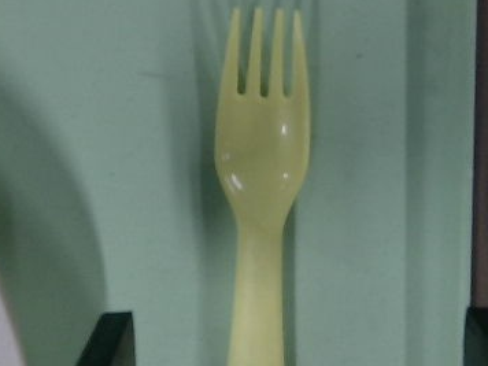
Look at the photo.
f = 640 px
* **the fork from gripper fingertips:** 5.4 centimetres.
